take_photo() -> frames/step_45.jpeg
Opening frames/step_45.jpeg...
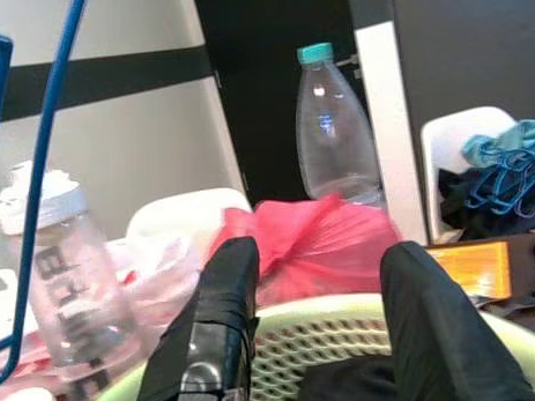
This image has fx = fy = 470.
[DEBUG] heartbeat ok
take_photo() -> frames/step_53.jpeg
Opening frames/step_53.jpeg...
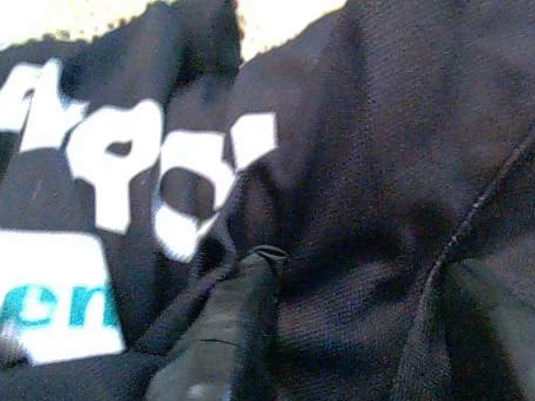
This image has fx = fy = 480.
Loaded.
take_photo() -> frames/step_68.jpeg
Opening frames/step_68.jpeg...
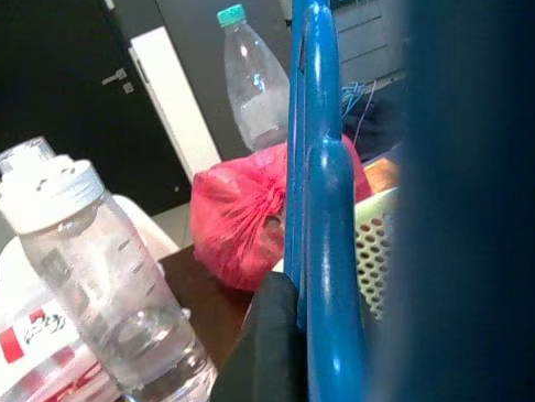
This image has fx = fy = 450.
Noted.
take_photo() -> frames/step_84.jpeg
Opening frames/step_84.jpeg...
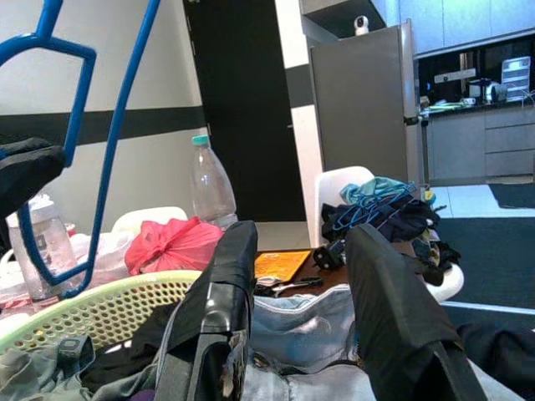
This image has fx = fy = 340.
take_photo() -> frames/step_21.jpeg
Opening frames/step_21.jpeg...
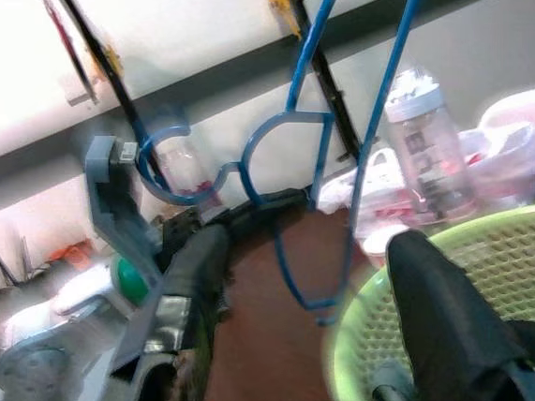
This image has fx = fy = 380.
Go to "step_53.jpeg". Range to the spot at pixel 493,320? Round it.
About 8 cm.
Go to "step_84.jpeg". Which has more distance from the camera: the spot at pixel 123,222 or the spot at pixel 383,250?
The spot at pixel 123,222.
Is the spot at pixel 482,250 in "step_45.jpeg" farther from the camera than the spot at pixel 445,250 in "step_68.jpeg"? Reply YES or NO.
YES.
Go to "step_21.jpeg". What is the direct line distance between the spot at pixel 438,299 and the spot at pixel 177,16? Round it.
About 92 cm.
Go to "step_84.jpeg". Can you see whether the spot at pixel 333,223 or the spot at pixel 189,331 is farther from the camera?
The spot at pixel 333,223.
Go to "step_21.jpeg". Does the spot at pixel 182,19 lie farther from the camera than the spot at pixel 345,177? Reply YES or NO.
YES.
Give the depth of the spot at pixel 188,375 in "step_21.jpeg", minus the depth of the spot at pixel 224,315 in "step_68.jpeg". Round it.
-38 cm.
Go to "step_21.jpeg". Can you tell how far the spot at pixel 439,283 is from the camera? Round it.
About 8 cm.
